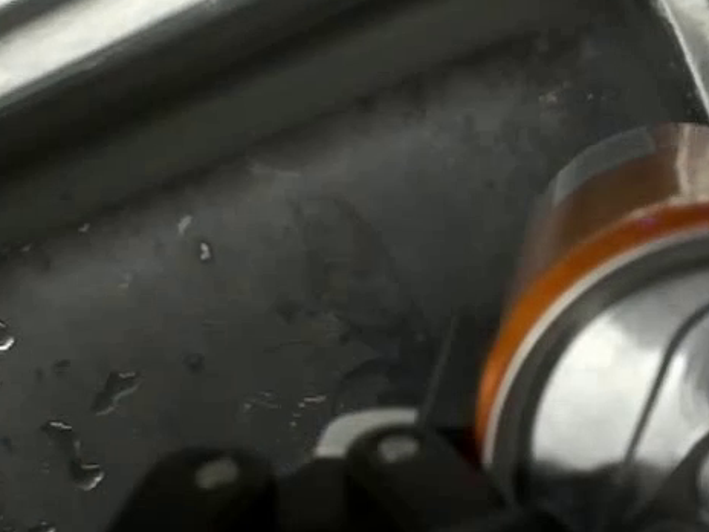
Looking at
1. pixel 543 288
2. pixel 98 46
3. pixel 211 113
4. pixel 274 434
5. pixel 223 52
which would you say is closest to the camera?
pixel 543 288

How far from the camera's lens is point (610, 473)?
117 mm

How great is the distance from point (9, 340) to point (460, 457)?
38.7 cm

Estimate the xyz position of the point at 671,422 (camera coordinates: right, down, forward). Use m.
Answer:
(0.033, 0.016, 0.114)

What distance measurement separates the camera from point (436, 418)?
5.19 inches

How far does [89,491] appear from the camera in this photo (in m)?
0.49

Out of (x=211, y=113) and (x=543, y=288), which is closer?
(x=543, y=288)

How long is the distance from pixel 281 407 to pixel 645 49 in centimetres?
23.5

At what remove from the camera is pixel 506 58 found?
399mm

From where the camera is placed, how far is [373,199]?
0.43m

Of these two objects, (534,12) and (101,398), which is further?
(101,398)

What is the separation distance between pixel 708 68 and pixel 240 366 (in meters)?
0.25

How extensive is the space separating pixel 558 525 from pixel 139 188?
36.0cm

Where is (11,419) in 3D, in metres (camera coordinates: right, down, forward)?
(-0.141, 0.064, 0.488)

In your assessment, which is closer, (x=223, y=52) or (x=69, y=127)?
(x=223, y=52)

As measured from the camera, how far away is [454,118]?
41.1cm

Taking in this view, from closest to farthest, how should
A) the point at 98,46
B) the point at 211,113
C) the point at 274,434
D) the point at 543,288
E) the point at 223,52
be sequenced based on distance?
the point at 543,288, the point at 98,46, the point at 223,52, the point at 211,113, the point at 274,434

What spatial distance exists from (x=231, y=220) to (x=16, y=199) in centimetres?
8.1

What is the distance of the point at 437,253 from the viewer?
1.399 feet

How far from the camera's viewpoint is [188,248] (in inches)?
17.71

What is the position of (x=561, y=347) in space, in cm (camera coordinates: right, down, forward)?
(2.2, 0.9, 11.7)

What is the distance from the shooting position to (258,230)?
441mm

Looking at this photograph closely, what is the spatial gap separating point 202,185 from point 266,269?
4.1 cm
